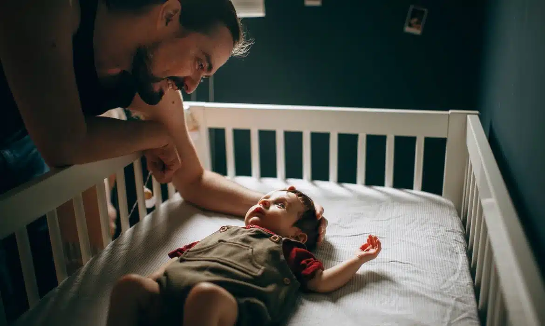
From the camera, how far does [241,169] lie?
7.96 ft

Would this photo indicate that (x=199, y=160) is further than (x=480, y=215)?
Yes

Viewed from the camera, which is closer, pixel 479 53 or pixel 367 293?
pixel 367 293

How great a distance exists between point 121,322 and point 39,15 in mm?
571

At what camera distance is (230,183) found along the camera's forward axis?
5.12 ft

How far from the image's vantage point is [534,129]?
0.98 m

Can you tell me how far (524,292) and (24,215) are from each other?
2.99 feet

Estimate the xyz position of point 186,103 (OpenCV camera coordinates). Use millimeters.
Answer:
(-327, -226, 1910)

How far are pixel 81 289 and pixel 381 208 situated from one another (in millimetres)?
891

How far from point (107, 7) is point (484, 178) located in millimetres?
881

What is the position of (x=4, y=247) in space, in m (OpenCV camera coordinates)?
(-0.68, 0.21, 1.27)

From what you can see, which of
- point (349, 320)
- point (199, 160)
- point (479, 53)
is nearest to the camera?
point (349, 320)

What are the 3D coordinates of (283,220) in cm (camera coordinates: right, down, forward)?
(3, 14, 125)

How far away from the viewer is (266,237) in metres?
1.18

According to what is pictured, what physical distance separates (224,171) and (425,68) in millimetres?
1034

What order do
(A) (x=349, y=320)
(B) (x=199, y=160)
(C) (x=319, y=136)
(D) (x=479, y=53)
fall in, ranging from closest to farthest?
(A) (x=349, y=320) < (B) (x=199, y=160) < (D) (x=479, y=53) < (C) (x=319, y=136)

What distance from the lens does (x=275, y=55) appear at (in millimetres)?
2209

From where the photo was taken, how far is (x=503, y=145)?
1.30m

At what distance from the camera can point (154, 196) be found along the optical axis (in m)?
1.71

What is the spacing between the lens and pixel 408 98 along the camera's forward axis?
6.81 ft

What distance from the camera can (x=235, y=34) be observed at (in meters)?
1.20

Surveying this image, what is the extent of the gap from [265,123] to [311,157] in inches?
21.0
